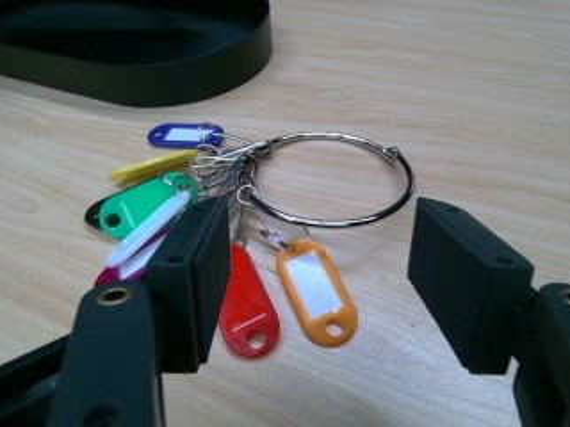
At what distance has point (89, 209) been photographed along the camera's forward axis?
0.629 feet

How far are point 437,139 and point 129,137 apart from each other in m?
0.183

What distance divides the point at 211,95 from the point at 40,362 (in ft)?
0.723

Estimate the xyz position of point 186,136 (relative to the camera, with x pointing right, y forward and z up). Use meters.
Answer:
(-0.058, 0.228, 0.046)

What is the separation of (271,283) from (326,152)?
8.9 cm

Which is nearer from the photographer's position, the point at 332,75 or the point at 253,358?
the point at 253,358

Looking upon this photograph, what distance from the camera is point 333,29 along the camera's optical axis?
0.326 meters

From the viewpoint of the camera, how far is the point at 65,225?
0.191 meters

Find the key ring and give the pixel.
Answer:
(323, 178)

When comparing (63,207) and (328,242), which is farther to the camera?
(63,207)

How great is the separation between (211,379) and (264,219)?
0.077 metres

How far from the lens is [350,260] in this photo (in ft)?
0.553

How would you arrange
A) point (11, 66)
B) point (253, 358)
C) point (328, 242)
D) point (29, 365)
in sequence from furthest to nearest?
1. point (11, 66)
2. point (328, 242)
3. point (253, 358)
4. point (29, 365)

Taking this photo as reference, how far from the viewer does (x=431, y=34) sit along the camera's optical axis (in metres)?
0.311

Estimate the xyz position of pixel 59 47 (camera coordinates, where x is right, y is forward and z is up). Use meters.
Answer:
(-0.193, 0.330, 0.142)

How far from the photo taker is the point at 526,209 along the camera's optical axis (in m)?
0.184

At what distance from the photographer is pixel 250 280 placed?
0.153 metres

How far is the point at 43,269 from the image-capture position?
174 millimetres
